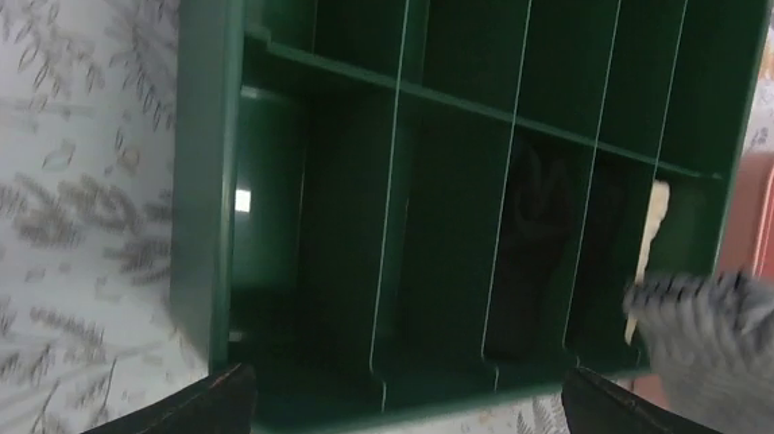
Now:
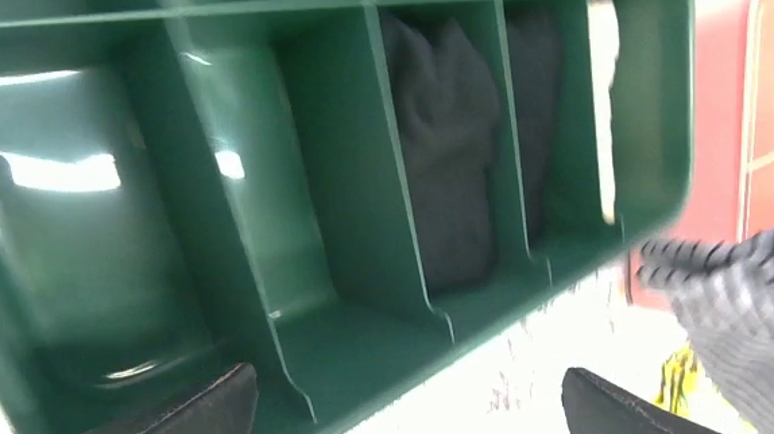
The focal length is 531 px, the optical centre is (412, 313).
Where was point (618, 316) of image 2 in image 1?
hidden
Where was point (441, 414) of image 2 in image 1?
out of view
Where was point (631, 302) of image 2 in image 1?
hidden
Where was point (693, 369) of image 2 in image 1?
out of view
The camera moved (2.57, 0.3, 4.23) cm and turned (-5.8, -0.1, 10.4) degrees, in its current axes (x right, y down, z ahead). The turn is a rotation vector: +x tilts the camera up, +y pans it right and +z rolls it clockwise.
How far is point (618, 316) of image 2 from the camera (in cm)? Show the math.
Same point in image 1: hidden, so can't triangulate
Estimated depth: about 42.5 cm
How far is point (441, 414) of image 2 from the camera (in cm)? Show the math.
Same point in image 1: out of view, so can't triangulate
Estimated depth: about 31.1 cm
